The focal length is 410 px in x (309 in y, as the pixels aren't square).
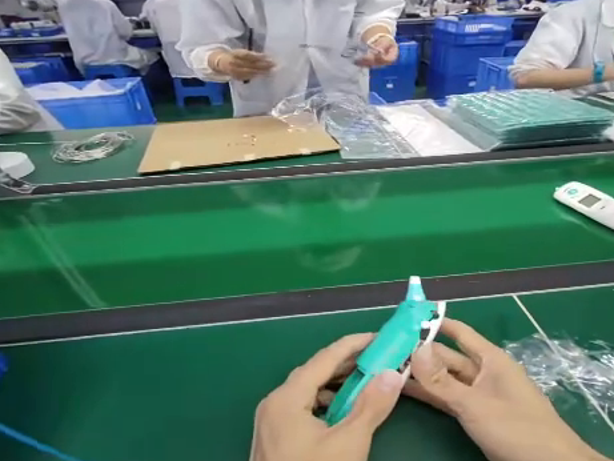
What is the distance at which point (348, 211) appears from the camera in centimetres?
129.2

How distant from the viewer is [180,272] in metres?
1.24

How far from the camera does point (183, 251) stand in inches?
48.46

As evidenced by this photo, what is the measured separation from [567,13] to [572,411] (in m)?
1.22

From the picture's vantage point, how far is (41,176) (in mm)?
757

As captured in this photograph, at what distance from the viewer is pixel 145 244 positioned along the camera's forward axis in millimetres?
1201

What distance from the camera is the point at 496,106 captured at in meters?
0.76

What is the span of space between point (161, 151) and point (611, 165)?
1.24 metres

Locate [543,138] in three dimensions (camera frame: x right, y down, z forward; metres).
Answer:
(0.414, -0.213, 0.679)

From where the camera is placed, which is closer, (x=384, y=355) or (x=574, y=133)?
(x=384, y=355)

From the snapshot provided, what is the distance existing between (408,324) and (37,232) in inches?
28.69

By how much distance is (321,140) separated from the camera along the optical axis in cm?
76.5

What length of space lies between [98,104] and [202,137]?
1313mm

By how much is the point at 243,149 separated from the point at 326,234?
0.57 meters

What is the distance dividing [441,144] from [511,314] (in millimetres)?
519

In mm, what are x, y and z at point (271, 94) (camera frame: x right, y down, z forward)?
(-91, -474, 1039)

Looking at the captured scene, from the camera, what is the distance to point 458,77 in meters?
2.77

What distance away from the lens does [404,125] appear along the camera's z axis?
0.90 metres

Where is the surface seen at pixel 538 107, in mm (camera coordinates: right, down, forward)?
(453, -319, 749)
